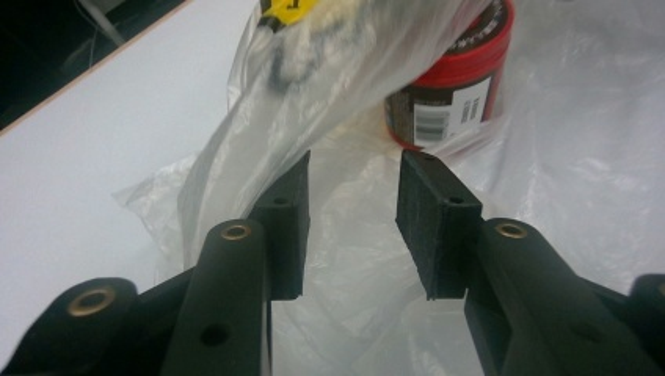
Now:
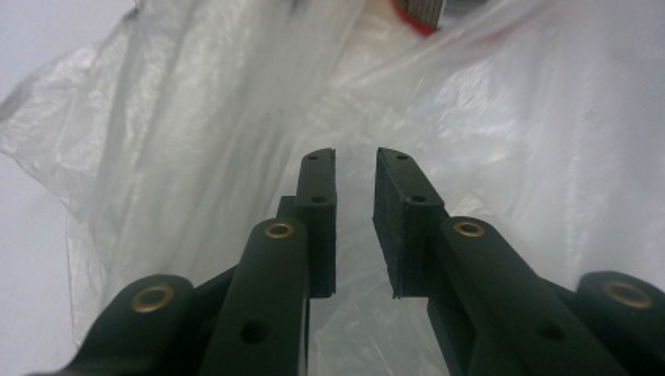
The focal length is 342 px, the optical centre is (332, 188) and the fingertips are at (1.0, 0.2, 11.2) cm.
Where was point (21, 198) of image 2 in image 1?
[127, 249]
